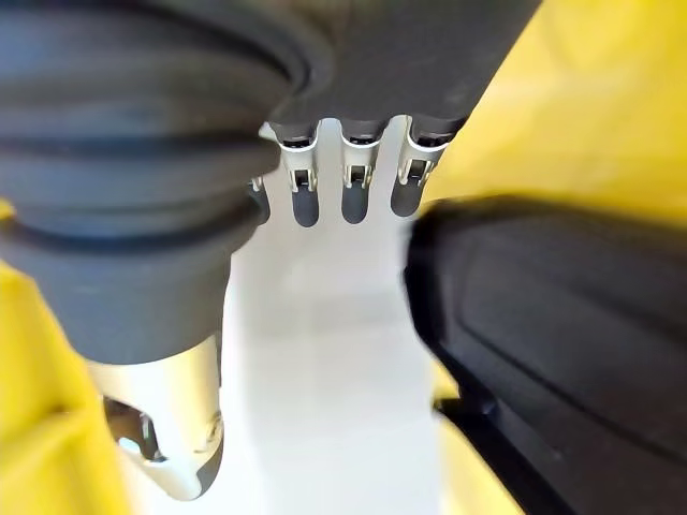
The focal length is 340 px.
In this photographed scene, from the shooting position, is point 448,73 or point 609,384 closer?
point 448,73

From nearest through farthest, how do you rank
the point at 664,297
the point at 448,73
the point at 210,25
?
the point at 210,25
the point at 448,73
the point at 664,297

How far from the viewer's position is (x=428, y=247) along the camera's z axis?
214 mm

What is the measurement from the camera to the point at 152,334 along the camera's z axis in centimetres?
6.6

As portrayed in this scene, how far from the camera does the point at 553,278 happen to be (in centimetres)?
15.5

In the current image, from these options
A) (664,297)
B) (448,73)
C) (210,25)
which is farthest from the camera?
(664,297)

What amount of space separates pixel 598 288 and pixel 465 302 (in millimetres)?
62

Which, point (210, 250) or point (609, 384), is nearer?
point (210, 250)

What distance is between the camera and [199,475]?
0.091m

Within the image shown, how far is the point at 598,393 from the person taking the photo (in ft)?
0.439

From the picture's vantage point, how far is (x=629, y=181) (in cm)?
16.9

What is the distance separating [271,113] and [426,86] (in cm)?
3.8

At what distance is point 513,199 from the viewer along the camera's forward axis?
193 mm

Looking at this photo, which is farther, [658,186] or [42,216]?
[658,186]

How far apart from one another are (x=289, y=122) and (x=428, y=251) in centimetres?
14.8

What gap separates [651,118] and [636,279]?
0.300 ft

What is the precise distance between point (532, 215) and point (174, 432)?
178mm

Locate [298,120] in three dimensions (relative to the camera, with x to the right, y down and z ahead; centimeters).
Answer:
(-0.7, -4.0, 8.8)

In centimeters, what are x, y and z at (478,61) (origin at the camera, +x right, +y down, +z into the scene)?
(3.1, -4.3, 6.9)

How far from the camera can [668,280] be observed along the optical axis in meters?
0.123

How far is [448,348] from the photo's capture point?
198 mm

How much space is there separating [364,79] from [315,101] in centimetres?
1.2

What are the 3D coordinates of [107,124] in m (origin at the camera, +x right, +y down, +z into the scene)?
(-0.030, -0.020, 0.046)
